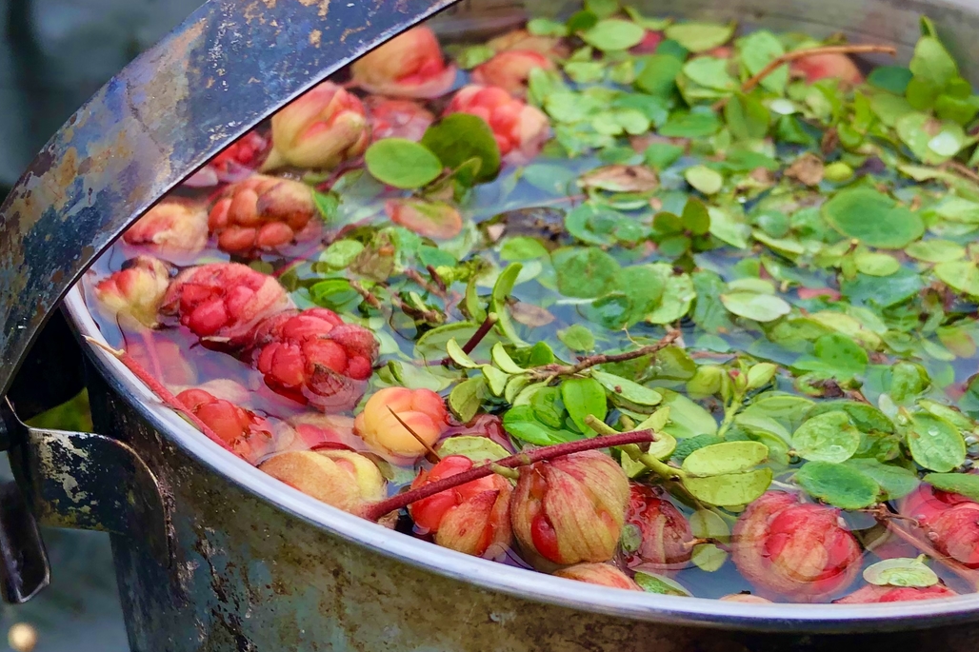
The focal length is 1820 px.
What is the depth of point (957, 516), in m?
0.279
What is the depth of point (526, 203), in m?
0.364
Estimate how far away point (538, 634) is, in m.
0.235
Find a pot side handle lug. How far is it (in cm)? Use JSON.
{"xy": [63, 497], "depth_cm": 27.0}
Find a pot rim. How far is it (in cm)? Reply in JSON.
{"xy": [814, 612], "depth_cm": 22.5}
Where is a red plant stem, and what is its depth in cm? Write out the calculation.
Location: (506, 465)
Edge pixels: (358, 512), (658, 430)
Span in the image = sqrt((658 - 358)^2 + (512 - 430)^2) = 311 px
Real span: about 4.4 cm
Depth = focal length * real span / span in the image = 1820 * 4.4 / 311 = 25.7 cm
